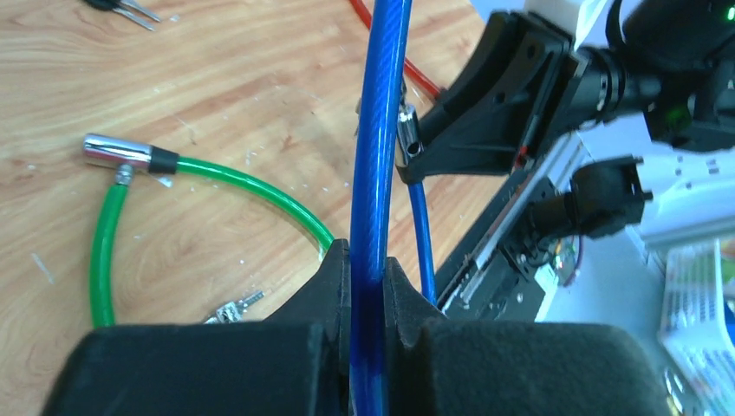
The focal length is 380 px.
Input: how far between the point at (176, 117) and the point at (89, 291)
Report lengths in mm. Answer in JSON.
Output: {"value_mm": 149}
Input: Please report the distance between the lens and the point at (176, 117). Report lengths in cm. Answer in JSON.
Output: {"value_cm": 31.0}
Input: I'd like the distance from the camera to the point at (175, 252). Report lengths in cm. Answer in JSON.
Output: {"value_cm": 27.8}
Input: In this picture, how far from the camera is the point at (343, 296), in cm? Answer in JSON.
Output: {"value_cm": 9.5}
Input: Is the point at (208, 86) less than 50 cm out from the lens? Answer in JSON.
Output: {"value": true}
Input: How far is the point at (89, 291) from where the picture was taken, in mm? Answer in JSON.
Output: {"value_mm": 242}
